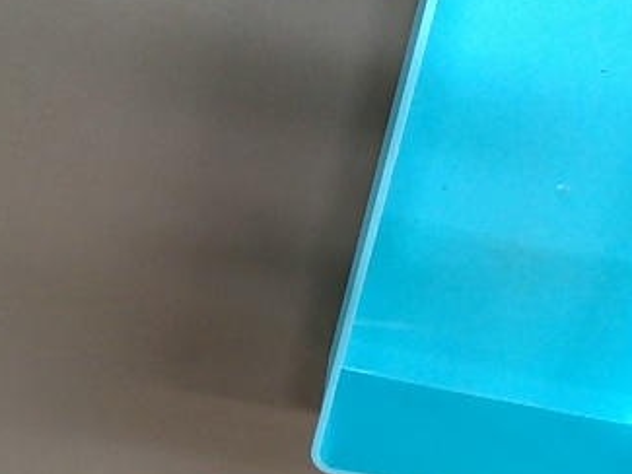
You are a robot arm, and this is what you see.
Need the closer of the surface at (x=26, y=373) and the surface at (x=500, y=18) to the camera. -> The surface at (x=500, y=18)
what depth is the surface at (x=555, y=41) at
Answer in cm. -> 43 centimeters
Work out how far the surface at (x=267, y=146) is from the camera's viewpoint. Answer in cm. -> 45 centimeters
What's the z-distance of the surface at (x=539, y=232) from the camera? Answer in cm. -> 47 centimeters
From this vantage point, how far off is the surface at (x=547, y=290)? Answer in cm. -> 48 centimeters
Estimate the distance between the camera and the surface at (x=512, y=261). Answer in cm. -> 47 centimeters
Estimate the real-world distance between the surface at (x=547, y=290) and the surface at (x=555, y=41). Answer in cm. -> 15 centimeters
